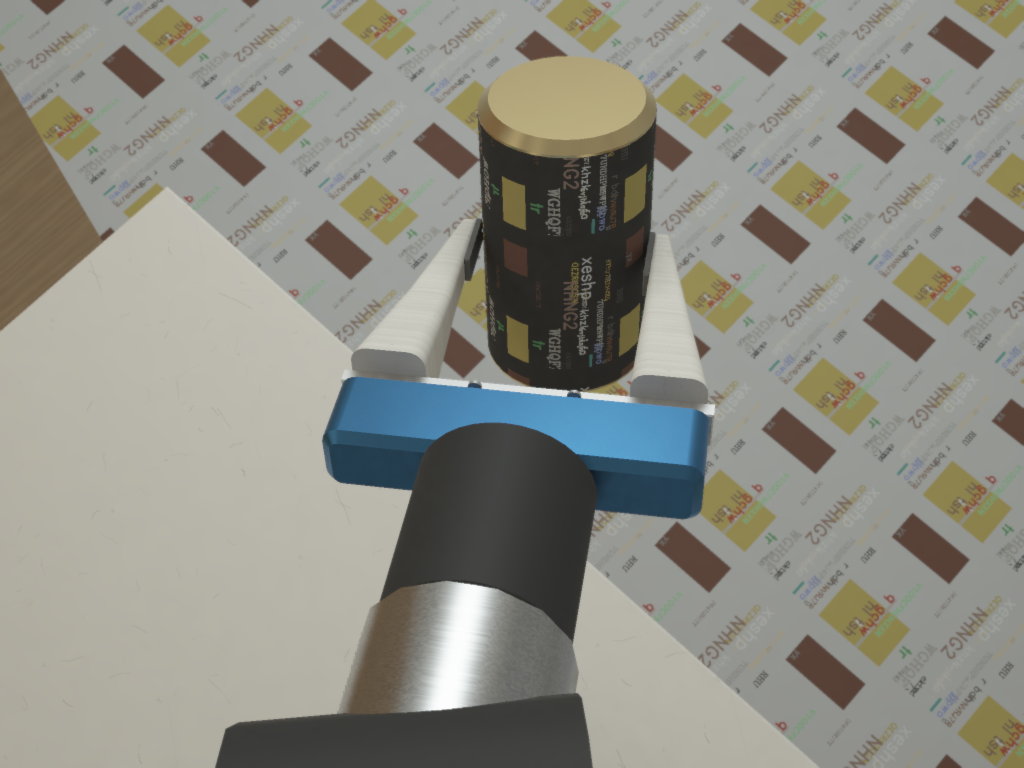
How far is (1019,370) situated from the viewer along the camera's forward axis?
63.73 inches

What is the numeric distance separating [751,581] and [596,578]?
2.516 ft

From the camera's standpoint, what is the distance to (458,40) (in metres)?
1.786

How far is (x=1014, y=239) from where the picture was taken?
5.507ft

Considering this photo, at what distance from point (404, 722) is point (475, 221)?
0.256 m

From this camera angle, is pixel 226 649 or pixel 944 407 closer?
pixel 226 649

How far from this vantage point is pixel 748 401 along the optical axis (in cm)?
160.8

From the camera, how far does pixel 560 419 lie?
18.77 inches

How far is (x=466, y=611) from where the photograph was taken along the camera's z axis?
15.54 inches

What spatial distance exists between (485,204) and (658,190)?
1180mm

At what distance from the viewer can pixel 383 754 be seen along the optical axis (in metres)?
0.351

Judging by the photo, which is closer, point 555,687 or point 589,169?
point 555,687

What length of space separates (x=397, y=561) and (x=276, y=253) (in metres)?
1.292

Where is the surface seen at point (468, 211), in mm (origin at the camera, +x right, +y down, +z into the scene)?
(-51, -202, 1699)

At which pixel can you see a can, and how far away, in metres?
(565, 219), 0.530 metres

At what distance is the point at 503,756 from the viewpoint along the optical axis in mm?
349

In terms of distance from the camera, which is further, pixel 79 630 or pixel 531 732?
pixel 79 630

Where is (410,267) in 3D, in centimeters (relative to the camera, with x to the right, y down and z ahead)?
(-11.7, -13.4, 167.3)
